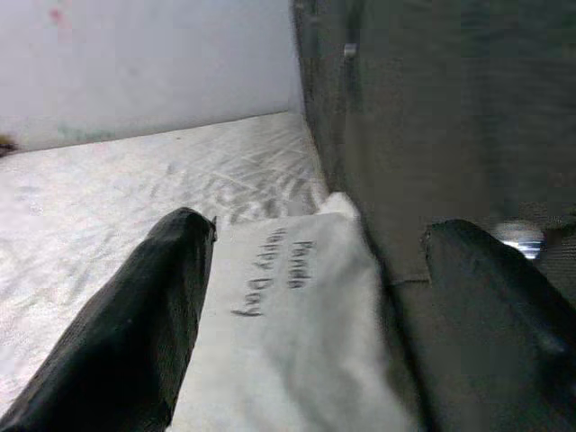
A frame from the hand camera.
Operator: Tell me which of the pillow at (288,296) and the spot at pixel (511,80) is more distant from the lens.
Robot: pillow at (288,296)
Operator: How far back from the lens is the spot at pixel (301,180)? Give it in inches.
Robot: 34.9
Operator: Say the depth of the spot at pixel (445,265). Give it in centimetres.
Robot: 9.3
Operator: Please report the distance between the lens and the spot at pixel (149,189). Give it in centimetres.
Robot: 96.3
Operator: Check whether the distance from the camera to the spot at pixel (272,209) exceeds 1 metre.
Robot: No.
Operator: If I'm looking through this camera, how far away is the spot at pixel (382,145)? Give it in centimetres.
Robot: 32.1
